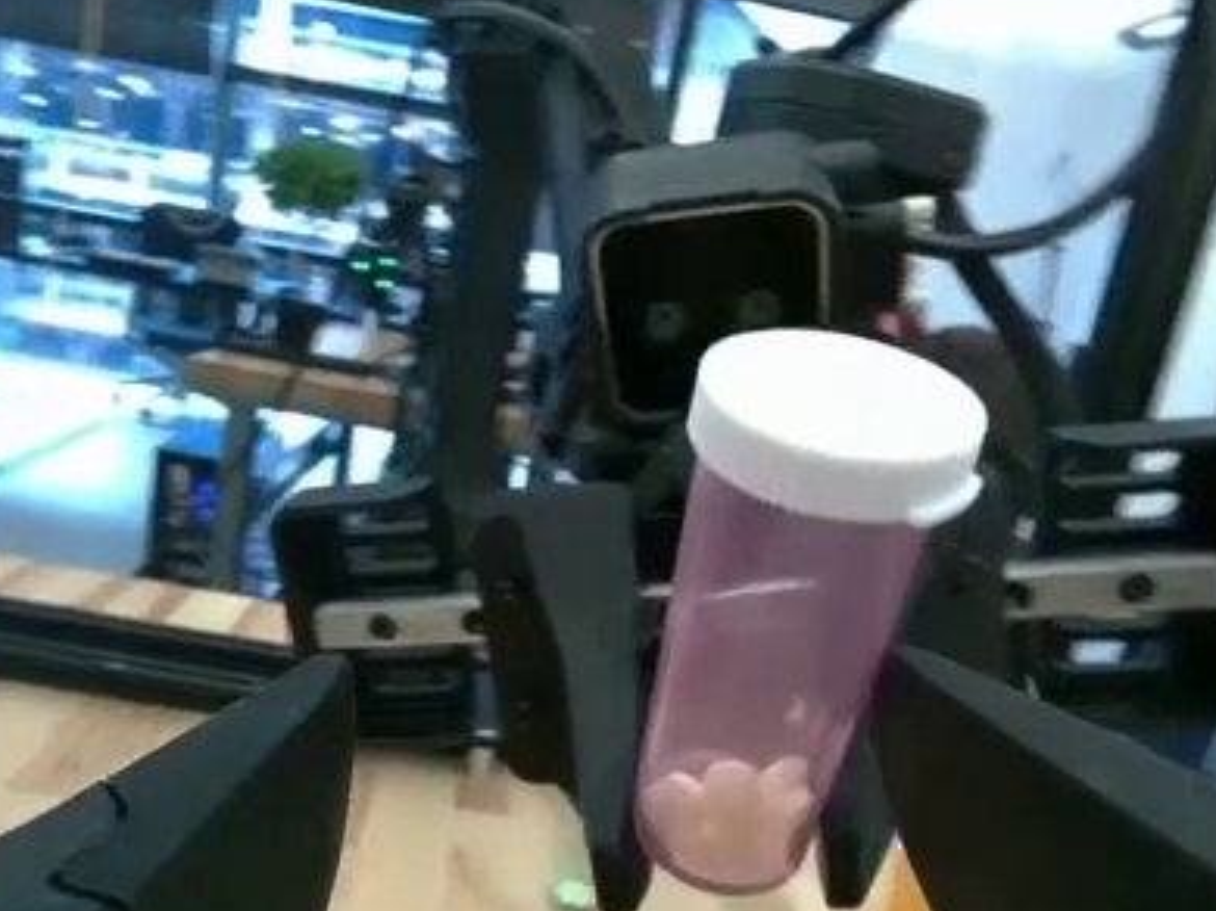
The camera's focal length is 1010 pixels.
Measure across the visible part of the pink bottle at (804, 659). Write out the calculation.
Real span ≈ 6.4 cm
Edges: (772, 888), (850, 338)
Span in pixels = √((850 − 772)² + (888 − 338)²) = 556 px
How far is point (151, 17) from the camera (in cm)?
370.9
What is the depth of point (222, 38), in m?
3.72
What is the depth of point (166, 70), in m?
3.75
